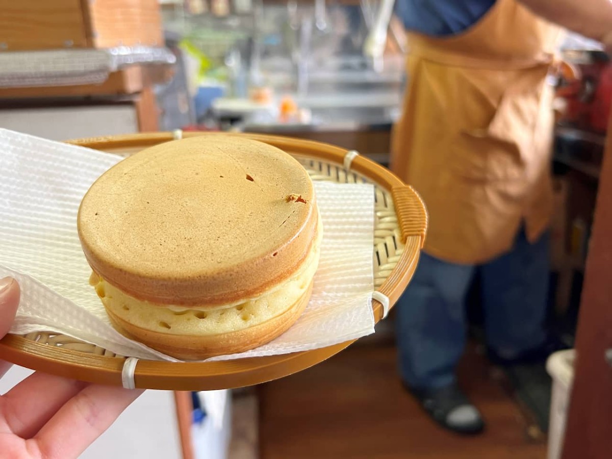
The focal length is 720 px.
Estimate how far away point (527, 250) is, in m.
2.031
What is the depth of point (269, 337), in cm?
110.4
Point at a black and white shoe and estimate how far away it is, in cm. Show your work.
Position in the image: (451, 409)
Edge pixels: (407, 388), (483, 428)
Span in pixels = sqrt((483 - 407)**2 + (428 - 388)**2) = 86 px
Real span ~ 24.9 cm
Depth = focal length * real span / span in pixels = 720 * 24.9 / 86 = 208.5 cm
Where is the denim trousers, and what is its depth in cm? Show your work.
Position in the image: (448, 311)
Edge pixels: (398, 352), (548, 266)
Span in pixels = sqrt((548 - 398)**2 + (352 - 266)**2) = 173 px
Real span ~ 50.2 cm
Depth = focal length * real span / span in pixels = 720 * 50.2 / 173 = 208.9 cm
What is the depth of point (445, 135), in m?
1.822
